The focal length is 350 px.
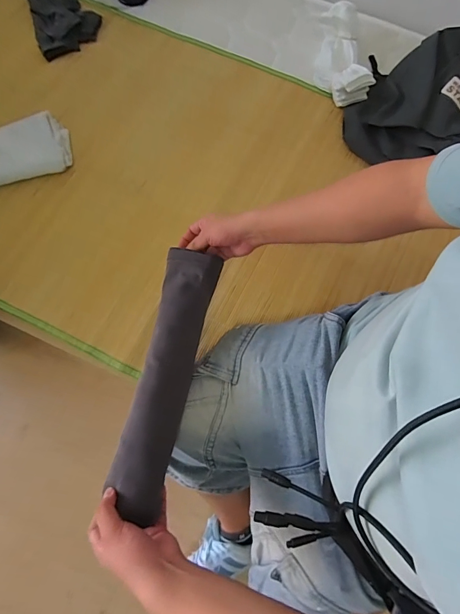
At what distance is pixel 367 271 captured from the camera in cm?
66.6

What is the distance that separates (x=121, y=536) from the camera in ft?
1.354

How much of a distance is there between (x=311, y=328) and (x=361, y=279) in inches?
9.04

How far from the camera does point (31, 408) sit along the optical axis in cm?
106.0

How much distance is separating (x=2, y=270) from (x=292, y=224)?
0.594 meters

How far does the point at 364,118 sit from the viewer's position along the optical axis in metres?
0.709

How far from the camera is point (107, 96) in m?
0.834

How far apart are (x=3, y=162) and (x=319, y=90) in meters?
0.711

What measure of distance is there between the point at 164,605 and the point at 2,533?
0.812 m

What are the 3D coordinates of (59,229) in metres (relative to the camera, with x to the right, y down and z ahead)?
(-0.330, -0.161, 0.747)

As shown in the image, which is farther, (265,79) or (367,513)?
(265,79)

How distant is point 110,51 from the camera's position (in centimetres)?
84.6

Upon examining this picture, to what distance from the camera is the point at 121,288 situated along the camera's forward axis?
73.8 centimetres

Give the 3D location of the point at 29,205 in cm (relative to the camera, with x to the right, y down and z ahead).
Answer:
(-39.8, -21.4, 76.6)

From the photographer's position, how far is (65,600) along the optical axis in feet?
3.037

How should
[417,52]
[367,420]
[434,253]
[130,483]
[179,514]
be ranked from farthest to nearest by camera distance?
[179,514] → [417,52] → [434,253] → [130,483] → [367,420]

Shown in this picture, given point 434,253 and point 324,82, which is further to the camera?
point 324,82

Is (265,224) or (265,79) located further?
(265,79)

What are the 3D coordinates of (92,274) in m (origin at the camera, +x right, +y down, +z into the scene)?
(-0.267, -0.071, 0.749)

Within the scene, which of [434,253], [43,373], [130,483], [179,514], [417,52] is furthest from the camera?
[43,373]

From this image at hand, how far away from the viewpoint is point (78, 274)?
747 mm

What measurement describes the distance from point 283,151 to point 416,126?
28.9 cm

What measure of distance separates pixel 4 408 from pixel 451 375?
116.0 cm
